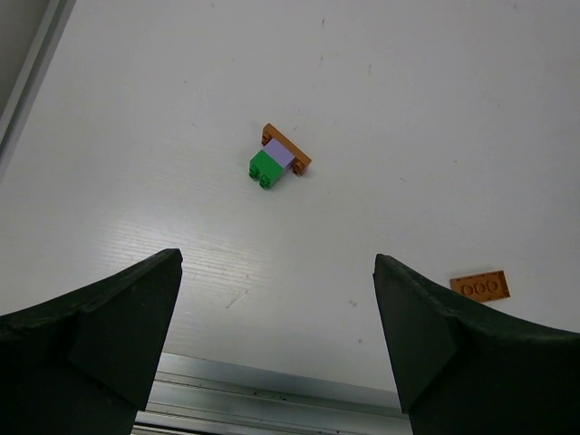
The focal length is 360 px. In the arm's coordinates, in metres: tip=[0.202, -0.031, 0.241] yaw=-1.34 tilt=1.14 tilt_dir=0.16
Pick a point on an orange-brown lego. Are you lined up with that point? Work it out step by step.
Orange-brown lego: at (303, 160)
Spot straight below the gripper: (250, 290)
Gap right in the picture ≈ 0.050 m
Gap up in the picture ≈ 0.136 m
Picture right, in the arm's axes = (cos(yaw), sin(yaw)) = (cos(-1.34), sin(-1.34)) = (0.229, -0.973)
Picture up, in the arm's axes = (-sin(yaw), cos(yaw)) = (0.973, 0.229)
Move = gap right × picture right + gap up × picture up = 0.050 × (0.229, -0.973) + 0.136 × (0.973, 0.229) = (0.144, -0.018) m
New position = tip + move = (0.202, -0.031) + (0.144, -0.018) = (0.346, -0.049) m
Length of the move = √(0.144² + (-0.018)²) = 0.145 m
Lined up (within 0.02 m)? 0.145 ≥ 0.02, so no
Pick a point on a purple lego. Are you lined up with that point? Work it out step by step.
Purple lego: at (275, 149)
Spot straight below the gripper: (250, 290)
Gap right in the picture ≈ 0.020 m
Gap up in the picture ≈ 0.147 m
Picture right, in the arm's axes = (cos(yaw), sin(yaw)) = (cos(-1.34), sin(-1.34)) = (0.229, -0.973)
Picture up, in the arm's axes = (-sin(yaw), cos(yaw)) = (0.973, 0.229)
Move = gap right × picture right + gap up × picture up = 0.020 × (0.229, -0.973) + 0.147 × (0.973, 0.229) = (0.148, 0.014) m
New position = tip + move = (0.202, -0.031) + (0.148, 0.014) = (0.350, -0.017) m
Length of the move = √(0.148² + 0.014²) = 0.149 m
Lined up (within 0.02 m)? 0.149 ≥ 0.02, so no
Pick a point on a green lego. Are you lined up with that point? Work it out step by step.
Green lego: at (266, 169)
Spot straight below the gripper: (250, 290)
Gap right in the picture ≈ 0.012 m
Gap up in the picture ≈ 0.124 m
Picture right, in the arm's axes = (cos(yaw), sin(yaw)) = (cos(-1.34), sin(-1.34)) = (0.229, -0.973)
Picture up, in the arm's axes = (-sin(yaw), cos(yaw)) = (0.973, 0.229)
Move = gap right × picture right + gap up × picture up = 0.012 × (0.229, -0.973) + 0.124 × (0.973, 0.229) = (0.123, 0.017) m
New position = tip + move = (0.202, -0.031) + (0.123, 0.017) = (0.325, -0.014) m
Length of the move = √(0.123² + 0.017²) = 0.124 m
Lined up (within 0.02 m)? 0.124 ≥ 0.02, so no
